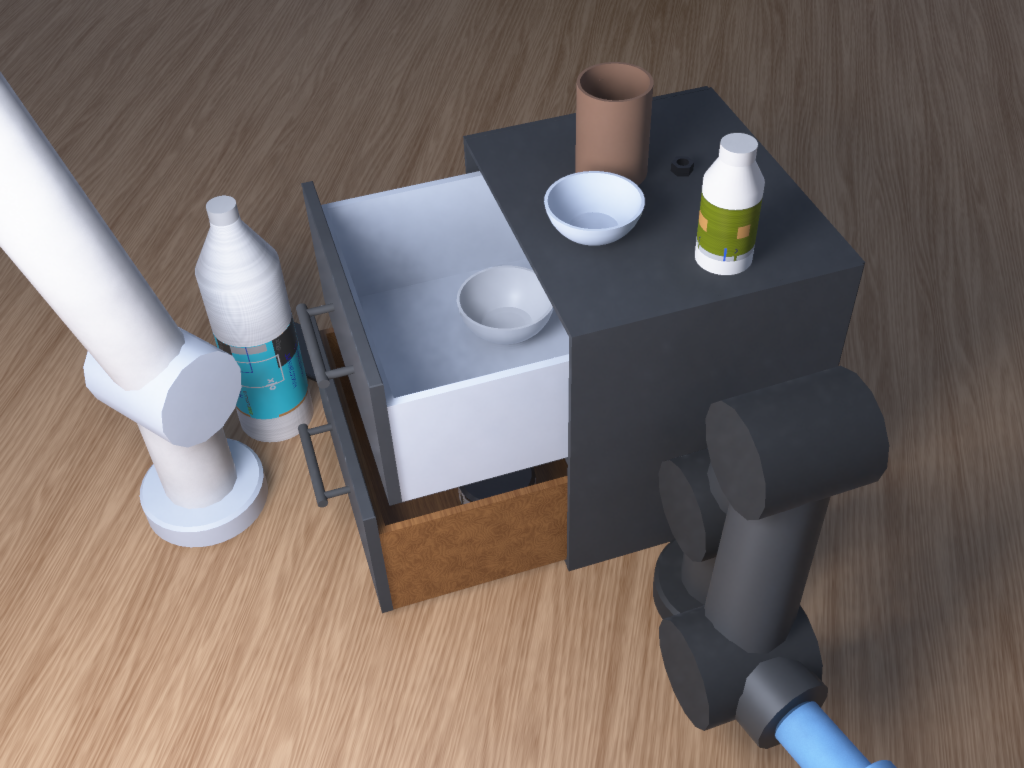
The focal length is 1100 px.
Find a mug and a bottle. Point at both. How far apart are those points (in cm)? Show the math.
Mug: pixel (614, 122), depth ≈ 100.5 cm
Bottle: pixel (730, 207), depth ≈ 91.7 cm
Difference in the image plane ≈ 12.7 cm
Depth difference = 100.5 - 91.7 = 8.8 cm
Distance = sqrt(difference in the image plane^2 + depth difference^2) = sqrt(12.7^2 + 8.8^2) = 15.5 cm
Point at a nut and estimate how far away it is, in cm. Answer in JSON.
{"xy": [682, 166], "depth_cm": 106.8}
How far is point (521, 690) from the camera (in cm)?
106.5
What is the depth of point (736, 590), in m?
0.892
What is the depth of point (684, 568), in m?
1.087
